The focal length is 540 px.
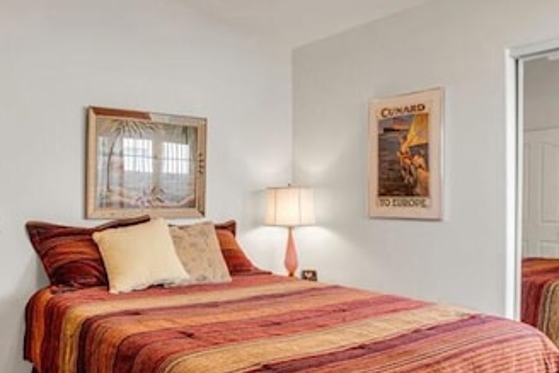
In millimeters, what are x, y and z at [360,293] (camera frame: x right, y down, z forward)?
(395, 543, 2746)

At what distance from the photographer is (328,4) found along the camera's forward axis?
3604 mm

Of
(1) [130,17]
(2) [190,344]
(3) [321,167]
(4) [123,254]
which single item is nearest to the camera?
(2) [190,344]

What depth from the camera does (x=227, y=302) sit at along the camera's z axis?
253cm

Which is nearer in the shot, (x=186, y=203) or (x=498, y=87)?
(x=498, y=87)

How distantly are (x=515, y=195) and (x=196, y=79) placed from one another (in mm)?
2127

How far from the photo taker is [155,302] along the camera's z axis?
98.0 inches

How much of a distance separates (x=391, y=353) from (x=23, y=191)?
224 cm

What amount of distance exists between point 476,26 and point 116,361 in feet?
8.54

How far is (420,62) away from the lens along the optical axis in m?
3.46

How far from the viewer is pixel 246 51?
4.07m

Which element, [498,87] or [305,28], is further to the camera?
[305,28]

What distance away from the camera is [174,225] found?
136 inches

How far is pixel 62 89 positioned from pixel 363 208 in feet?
7.00

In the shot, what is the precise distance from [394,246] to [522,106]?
3.69 feet

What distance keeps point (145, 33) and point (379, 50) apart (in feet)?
5.10

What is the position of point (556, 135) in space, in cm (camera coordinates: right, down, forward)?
(137, -25, 289)

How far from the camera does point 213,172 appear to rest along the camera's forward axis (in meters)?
3.83

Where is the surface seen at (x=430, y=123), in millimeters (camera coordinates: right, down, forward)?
(887, -373, 3374)

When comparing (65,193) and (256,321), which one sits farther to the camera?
(65,193)

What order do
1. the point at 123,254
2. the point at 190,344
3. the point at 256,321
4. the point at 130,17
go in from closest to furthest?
1. the point at 190,344
2. the point at 256,321
3. the point at 123,254
4. the point at 130,17

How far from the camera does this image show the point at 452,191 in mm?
3260

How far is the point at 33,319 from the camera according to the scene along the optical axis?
8.97 feet
